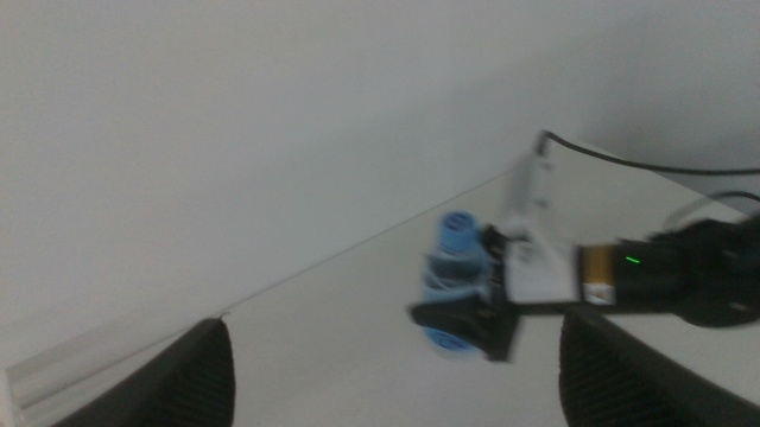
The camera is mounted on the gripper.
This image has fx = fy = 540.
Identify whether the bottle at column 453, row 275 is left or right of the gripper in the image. right
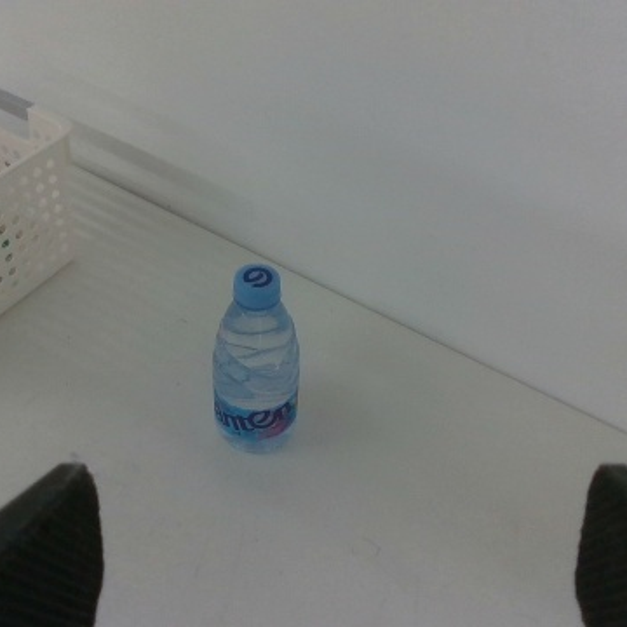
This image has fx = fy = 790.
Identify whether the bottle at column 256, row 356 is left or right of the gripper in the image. left
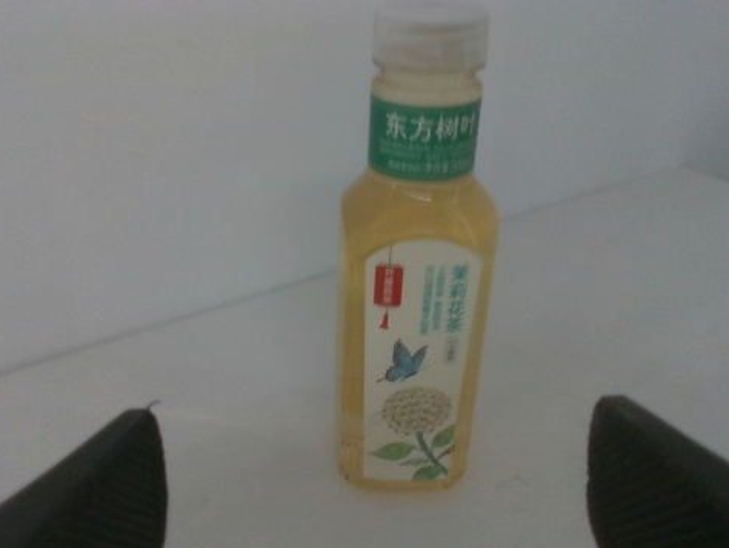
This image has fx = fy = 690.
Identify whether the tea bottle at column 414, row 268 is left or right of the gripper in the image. right
